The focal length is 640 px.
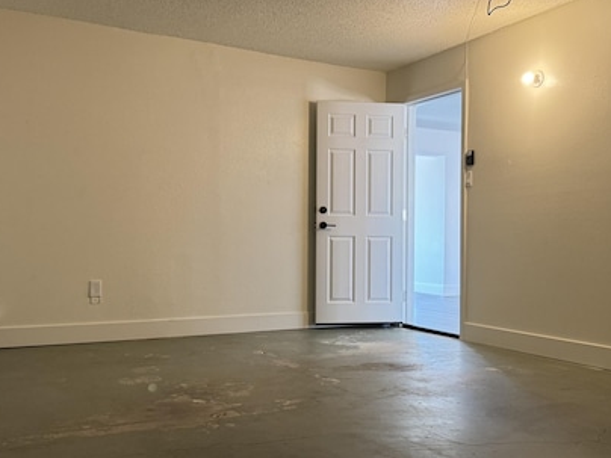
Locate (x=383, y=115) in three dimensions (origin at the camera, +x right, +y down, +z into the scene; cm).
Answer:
(73, -106, 593)

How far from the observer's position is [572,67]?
4.29 metres

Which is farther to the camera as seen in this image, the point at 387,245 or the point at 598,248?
the point at 387,245

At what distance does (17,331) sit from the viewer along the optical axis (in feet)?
15.7

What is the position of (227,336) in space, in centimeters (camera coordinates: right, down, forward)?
(-65, 90, 536)

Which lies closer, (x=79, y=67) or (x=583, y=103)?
(x=583, y=103)

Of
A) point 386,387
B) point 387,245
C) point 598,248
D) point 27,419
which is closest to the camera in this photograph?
point 27,419

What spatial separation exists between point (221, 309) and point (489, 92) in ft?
9.41

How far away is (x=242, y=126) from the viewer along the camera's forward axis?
5689 mm

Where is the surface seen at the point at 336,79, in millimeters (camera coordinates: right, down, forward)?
(302, -1439, 6126)

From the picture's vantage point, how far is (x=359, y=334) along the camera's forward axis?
217 inches

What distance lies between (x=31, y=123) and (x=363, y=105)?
279 centimetres

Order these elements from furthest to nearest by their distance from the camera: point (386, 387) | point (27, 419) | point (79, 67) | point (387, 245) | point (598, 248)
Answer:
point (387, 245) → point (79, 67) → point (598, 248) → point (386, 387) → point (27, 419)

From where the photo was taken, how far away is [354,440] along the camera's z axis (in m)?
2.53

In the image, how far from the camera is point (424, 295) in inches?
370

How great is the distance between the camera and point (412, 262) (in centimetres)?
614

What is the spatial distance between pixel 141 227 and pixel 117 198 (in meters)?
0.30

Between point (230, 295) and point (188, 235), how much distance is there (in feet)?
2.13

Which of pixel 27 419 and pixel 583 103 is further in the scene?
pixel 583 103

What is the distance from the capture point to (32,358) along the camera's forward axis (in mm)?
4324

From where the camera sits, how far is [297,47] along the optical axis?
557 centimetres

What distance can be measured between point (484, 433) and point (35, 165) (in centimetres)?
382

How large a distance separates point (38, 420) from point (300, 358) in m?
1.85
